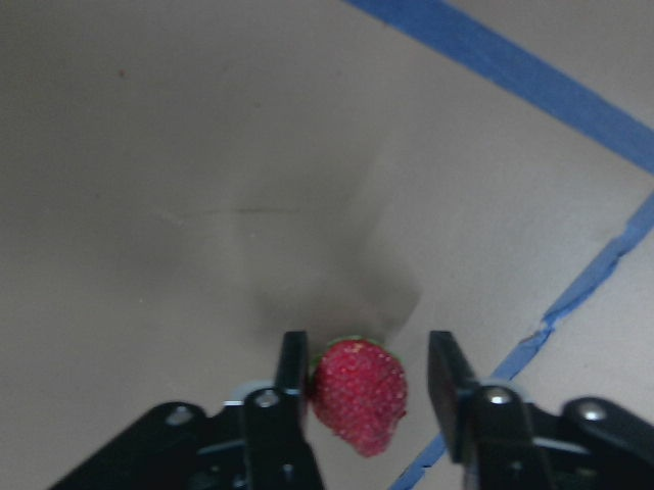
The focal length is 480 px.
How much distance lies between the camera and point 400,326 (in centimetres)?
15.9

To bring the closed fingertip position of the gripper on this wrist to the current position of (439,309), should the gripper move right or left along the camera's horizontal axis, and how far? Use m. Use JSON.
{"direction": "right", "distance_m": 0.023}

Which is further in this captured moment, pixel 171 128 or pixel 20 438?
pixel 20 438

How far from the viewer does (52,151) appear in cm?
11.7

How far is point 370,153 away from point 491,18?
0.138 feet

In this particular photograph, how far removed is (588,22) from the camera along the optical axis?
113mm

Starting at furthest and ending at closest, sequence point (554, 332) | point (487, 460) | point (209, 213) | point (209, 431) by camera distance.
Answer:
point (554, 332)
point (209, 213)
point (209, 431)
point (487, 460)

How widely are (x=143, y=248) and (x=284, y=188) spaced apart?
0.04 metres

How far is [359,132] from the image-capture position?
0.400 ft

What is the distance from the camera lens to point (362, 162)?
0.415ft

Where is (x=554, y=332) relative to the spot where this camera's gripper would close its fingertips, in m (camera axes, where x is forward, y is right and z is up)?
(0.009, 0.066, 0.007)

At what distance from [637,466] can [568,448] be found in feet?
0.05

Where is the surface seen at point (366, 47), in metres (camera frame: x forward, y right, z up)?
(0.111, 0.007, 0.046)

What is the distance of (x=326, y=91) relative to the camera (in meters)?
0.12

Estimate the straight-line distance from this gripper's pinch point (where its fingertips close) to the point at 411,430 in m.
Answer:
0.05

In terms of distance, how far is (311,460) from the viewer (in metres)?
0.08

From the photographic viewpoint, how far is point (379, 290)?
150 millimetres

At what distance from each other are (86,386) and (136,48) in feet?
0.37

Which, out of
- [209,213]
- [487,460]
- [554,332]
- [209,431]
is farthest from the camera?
[554,332]

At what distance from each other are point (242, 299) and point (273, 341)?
20 millimetres

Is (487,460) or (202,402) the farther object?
(202,402)

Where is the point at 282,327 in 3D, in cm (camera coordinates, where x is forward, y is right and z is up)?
(15.5, -1.7, -2.7)

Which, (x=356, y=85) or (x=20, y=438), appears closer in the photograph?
(x=356, y=85)

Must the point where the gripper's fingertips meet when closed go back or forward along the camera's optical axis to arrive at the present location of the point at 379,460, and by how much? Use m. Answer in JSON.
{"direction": "forward", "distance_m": 0.041}

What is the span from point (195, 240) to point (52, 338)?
59 millimetres

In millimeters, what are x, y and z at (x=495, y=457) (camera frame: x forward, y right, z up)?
(82, 27, -37)

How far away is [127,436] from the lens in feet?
0.32
